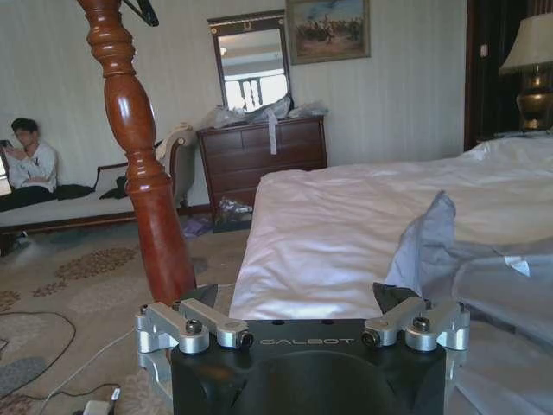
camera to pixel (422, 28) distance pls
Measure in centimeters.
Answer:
339.6cm
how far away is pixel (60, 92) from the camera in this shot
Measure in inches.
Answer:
136.2in
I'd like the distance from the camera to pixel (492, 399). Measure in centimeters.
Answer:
27.7cm
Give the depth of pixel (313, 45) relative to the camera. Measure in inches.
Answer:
133.8in
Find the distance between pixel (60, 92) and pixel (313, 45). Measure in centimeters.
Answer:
262.8cm
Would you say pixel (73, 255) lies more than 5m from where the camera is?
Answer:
no
